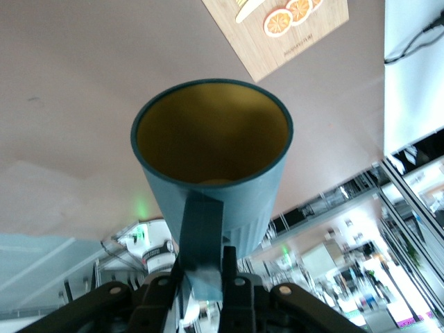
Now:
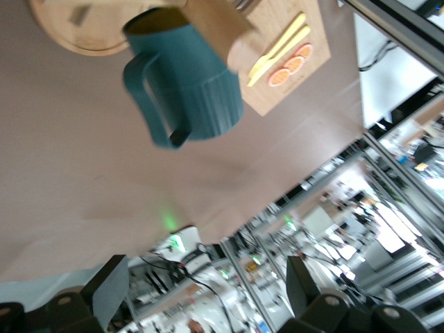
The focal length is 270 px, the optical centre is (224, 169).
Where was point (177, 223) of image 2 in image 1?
[149, 211]
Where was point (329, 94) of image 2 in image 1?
[344, 83]
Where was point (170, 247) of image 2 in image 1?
[135, 237]
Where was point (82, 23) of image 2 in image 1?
out of view
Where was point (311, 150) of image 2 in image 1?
[318, 162]
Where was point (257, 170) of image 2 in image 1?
hidden
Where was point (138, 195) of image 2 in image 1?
[91, 148]
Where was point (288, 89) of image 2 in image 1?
[291, 51]
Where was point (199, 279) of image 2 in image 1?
hidden
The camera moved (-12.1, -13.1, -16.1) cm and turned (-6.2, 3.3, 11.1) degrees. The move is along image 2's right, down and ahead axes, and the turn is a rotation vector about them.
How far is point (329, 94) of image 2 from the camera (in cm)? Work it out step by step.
Same point in image 1: (344, 83)
Lens distortion: small
Without the rotation = (344, 83) rotated by (6.2, -3.3, -11.1) degrees = (309, 31)
Parallax in y = 31 - 94 = -63 px
Pixels from centre = 31 - 169 = -138 px
Depth = (focal length · move down - pixels from centre · move ahead) / parallax = (270 · (-13.1) - (-138) · (-16.1)) / (-63) = (-3537 - 2221.8) / (-63) = -5758.8 / (-63) = 91.4 cm
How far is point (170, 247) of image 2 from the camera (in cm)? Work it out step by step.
Same point in image 1: (135, 237)
Lens distortion: small
Without the rotation = (135, 237) rotated by (6.2, -3.3, -11.1) degrees = (132, 225)
Parallax in x = 132 - 170 = -38 px
Pixels from centre = 132 - 224 = -92 px
Depth = (focal length · move right - pixels from centre · move ahead) / parallax = (270 · (-12.1) - (-92) · (-16.1)) / (-38) = (-3267 - 1481.2) / (-38) = -4748.2 / (-38) = 125.0 cm
